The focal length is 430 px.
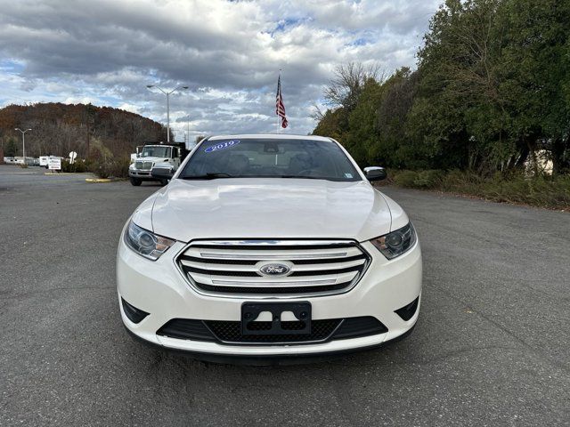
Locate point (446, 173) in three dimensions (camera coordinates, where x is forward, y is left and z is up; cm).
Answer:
(2248, -851, 209)

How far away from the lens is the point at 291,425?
2.16 m

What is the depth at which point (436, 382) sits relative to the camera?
256cm

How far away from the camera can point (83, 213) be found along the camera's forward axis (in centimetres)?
1012

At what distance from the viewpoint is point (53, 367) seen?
2711mm

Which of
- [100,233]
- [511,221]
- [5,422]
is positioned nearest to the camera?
[5,422]

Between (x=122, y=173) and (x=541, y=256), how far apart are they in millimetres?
26168

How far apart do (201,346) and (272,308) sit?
436 millimetres

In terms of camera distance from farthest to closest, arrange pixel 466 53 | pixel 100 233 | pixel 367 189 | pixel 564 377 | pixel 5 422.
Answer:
pixel 466 53 > pixel 100 233 > pixel 367 189 > pixel 564 377 > pixel 5 422

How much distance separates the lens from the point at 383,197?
333cm

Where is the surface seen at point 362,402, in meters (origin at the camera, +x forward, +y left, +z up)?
(2.36, -0.42, -1.04)

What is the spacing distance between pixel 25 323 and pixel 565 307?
4660mm

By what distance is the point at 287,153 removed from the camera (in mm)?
4176

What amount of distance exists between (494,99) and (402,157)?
35.3 ft

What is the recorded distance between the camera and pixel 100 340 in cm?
310

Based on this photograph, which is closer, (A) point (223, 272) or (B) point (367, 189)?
(A) point (223, 272)

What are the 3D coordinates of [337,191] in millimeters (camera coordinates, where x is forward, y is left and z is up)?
(3150, -391, 161)

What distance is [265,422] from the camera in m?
2.19

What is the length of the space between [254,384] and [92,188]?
18626 millimetres

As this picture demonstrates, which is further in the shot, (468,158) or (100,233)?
(468,158)

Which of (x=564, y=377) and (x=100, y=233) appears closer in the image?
(x=564, y=377)

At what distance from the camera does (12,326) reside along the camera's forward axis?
11.0ft

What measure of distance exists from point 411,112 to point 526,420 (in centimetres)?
2030
